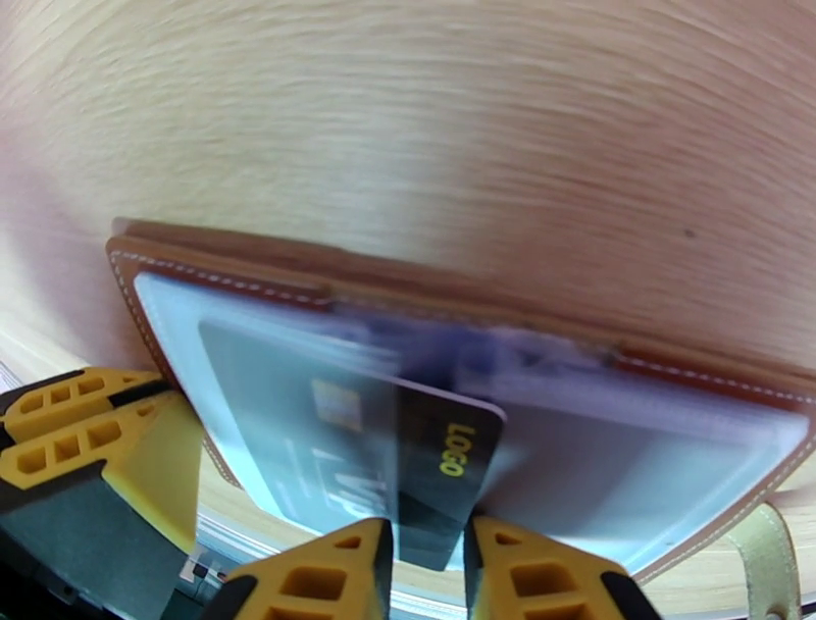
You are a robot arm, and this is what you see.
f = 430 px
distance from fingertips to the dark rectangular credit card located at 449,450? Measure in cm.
3.1
